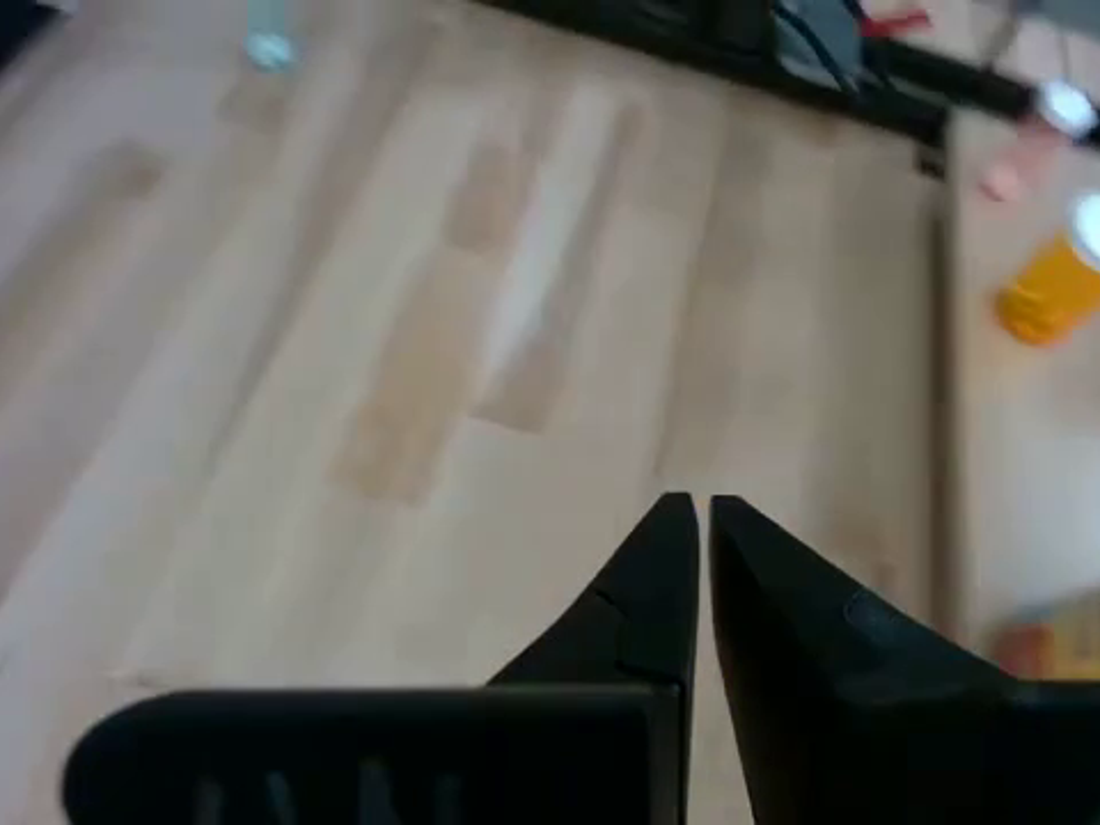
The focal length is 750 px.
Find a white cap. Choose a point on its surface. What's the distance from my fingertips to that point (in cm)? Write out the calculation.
Where the fingertips would meet: at (721, 537), depth: about 10.9 cm
White cap: at (1059, 104), depth: about 36.9 cm
Ahead = object depth - fingertip depth = 36.9 - 10.9 = 26.0 cm
Right of the fingertips: about 19.4 cm
Down from the fingertips: about -17.0 cm
Total distance = sqrt(ahead^2 + right^2 + down^2) = sqrt(26.0^2 + 19.4^2 + (-17.0)^2) = 36.6 cm
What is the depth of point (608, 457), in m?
0.352
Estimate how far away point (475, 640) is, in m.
0.303
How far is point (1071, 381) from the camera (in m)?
0.370
